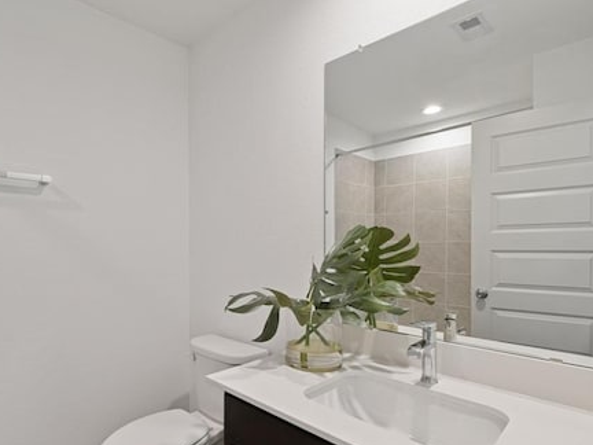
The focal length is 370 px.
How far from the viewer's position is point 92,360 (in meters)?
1.67

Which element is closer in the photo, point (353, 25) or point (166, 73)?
point (353, 25)

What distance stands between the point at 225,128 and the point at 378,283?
117 cm

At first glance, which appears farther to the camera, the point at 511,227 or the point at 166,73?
the point at 166,73

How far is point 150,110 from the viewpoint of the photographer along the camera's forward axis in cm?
200

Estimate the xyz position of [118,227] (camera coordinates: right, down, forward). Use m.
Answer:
(-0.94, 0.03, 1.83)

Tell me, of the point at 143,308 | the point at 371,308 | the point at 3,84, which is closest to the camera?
the point at 371,308

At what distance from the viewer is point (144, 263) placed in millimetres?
1931

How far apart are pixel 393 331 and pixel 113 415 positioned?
1.47 meters

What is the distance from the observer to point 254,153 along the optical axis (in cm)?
179

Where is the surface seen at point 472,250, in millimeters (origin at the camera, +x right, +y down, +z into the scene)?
(533, 92, 1231)

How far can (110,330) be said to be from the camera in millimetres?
1758

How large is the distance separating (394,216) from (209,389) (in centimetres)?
108

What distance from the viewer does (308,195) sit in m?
1.59

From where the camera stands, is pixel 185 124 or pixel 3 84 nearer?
pixel 3 84

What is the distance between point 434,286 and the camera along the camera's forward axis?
4.19 ft

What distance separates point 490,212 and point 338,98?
70cm

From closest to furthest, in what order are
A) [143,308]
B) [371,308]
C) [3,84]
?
[371,308] < [3,84] < [143,308]

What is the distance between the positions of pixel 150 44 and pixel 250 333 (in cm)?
165

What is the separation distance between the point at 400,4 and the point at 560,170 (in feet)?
2.49

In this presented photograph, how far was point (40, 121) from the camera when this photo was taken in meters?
1.58

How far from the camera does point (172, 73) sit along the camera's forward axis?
2.12 metres

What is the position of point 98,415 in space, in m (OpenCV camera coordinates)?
(-0.99, 0.97, 1.67)
